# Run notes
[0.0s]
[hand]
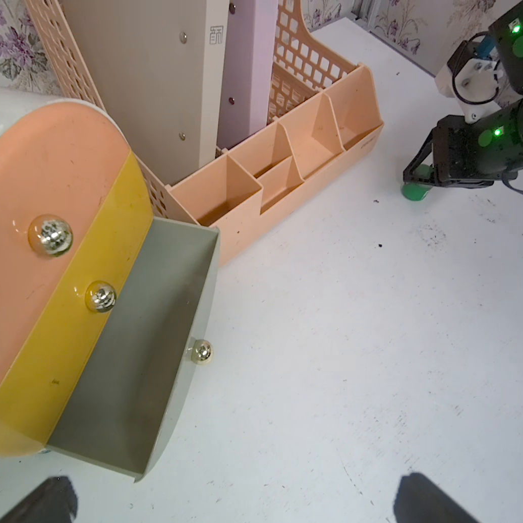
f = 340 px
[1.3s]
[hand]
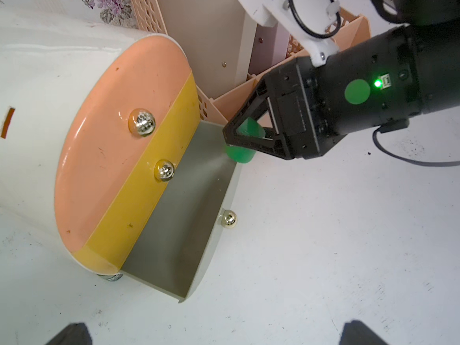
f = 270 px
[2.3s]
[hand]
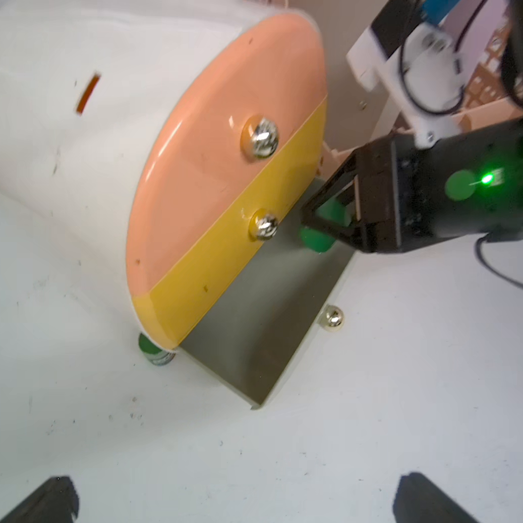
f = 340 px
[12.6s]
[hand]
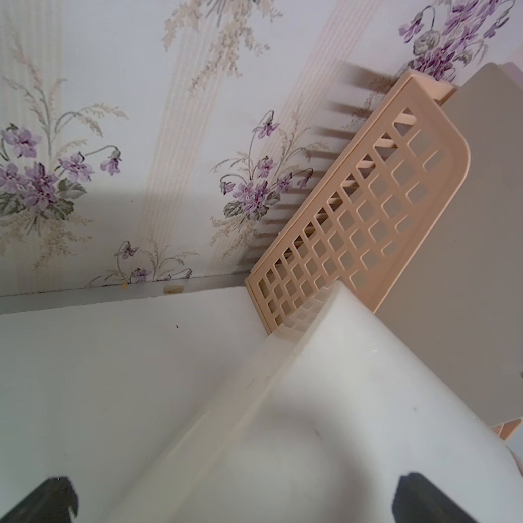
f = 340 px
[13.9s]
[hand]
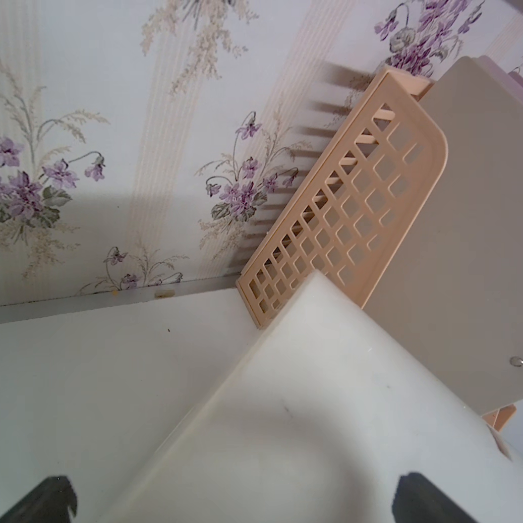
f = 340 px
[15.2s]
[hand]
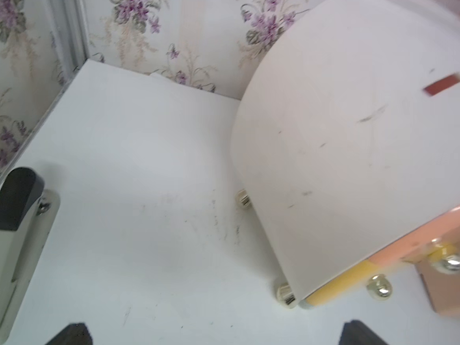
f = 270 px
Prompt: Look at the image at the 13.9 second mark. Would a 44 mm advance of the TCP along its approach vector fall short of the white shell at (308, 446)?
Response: No.

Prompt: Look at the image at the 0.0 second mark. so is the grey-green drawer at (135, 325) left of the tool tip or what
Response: Yes.

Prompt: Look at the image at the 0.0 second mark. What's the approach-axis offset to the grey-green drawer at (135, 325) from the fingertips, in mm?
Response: Looks like 193 mm.

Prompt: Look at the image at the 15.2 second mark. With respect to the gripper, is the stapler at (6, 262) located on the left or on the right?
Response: left

